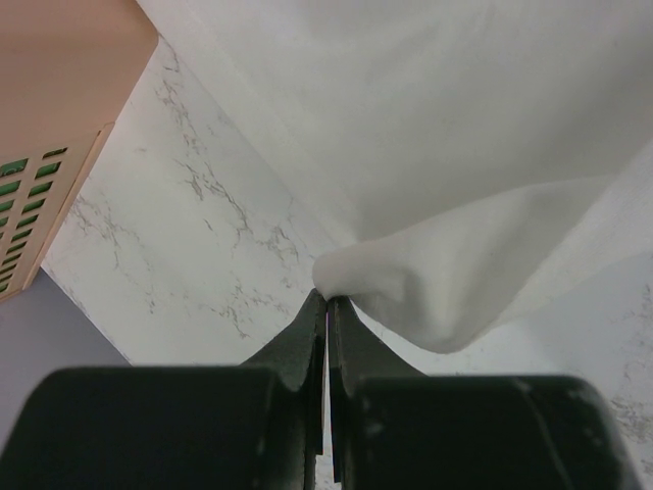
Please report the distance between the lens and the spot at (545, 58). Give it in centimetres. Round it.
12
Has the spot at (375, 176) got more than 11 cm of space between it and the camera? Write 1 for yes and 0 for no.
1
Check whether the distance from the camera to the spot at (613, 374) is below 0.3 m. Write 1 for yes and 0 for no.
1
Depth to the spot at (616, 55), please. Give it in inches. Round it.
4
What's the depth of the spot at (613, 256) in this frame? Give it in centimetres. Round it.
14
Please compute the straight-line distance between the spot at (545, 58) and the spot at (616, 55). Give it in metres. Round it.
0.02
